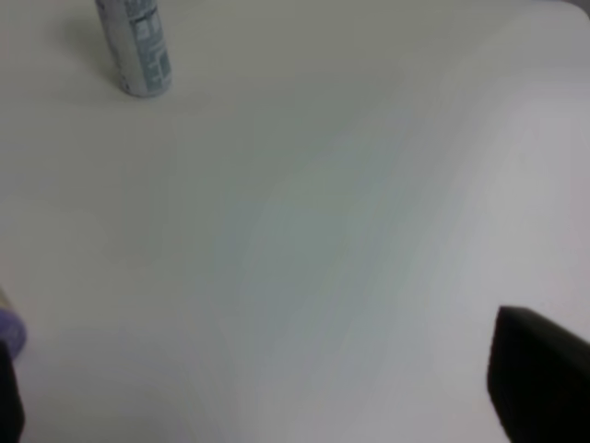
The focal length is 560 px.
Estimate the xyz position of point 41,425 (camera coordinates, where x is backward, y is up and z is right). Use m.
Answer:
(-0.354, -0.119, -0.161)

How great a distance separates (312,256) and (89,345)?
168 millimetres

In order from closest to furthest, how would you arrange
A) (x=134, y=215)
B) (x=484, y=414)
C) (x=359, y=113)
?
(x=484, y=414) → (x=134, y=215) → (x=359, y=113)

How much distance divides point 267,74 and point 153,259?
224mm

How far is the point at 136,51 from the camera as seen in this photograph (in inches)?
18.58

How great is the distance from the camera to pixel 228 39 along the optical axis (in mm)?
572

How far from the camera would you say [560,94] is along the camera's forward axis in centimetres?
53.5

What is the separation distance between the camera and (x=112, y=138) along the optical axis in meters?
0.492

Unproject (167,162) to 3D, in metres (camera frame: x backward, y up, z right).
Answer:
(-0.479, 0.060, -0.112)

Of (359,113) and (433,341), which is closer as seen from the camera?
(433,341)

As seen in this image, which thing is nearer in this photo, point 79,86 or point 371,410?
point 371,410

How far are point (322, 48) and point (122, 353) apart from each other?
353 mm

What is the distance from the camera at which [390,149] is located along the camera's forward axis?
0.492 meters

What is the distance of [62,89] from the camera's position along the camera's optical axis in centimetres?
52.6

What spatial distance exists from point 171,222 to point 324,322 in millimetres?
145

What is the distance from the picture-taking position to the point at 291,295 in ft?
1.343

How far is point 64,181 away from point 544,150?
1.330ft

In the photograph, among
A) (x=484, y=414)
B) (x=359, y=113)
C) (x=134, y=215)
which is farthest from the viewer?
(x=359, y=113)

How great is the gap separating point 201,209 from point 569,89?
36.3 centimetres

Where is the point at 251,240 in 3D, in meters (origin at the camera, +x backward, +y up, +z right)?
(-0.436, -0.005, -0.038)

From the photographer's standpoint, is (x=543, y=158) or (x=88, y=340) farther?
(x=543, y=158)

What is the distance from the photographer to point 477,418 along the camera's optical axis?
363mm

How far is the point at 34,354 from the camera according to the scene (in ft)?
1.247
